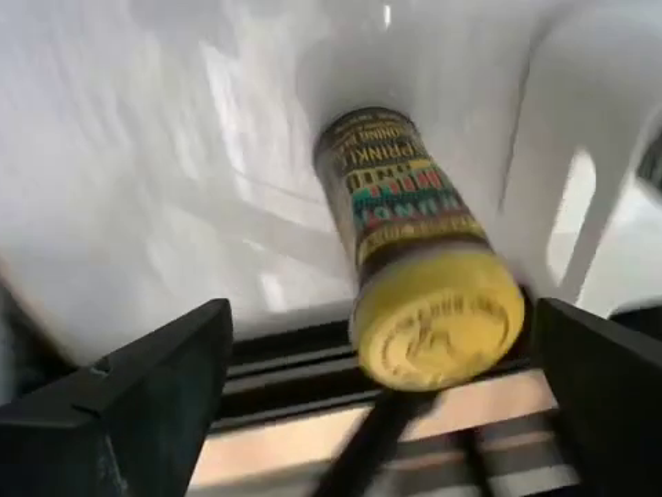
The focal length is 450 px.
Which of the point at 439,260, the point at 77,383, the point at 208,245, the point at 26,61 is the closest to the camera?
the point at 77,383

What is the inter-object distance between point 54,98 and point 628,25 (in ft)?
0.675

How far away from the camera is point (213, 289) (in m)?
0.246

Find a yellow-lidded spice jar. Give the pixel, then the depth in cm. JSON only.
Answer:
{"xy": [415, 262], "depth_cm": 12.0}

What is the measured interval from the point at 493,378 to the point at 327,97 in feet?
0.838

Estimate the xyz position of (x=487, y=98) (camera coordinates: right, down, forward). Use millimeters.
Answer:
(70, -67, 197)

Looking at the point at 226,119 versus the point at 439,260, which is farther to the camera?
the point at 226,119

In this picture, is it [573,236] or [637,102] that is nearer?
[637,102]

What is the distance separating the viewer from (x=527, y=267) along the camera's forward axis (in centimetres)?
22.0

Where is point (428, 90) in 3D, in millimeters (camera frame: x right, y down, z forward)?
(42, -68, 191)

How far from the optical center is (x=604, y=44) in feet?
0.472

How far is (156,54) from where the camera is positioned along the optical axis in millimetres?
168

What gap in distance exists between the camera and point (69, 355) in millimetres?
263

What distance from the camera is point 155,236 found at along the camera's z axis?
22.0cm

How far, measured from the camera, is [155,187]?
20.3cm

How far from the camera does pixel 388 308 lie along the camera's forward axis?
0.384 ft

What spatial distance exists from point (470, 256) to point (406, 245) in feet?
0.059

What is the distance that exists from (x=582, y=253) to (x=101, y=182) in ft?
0.651
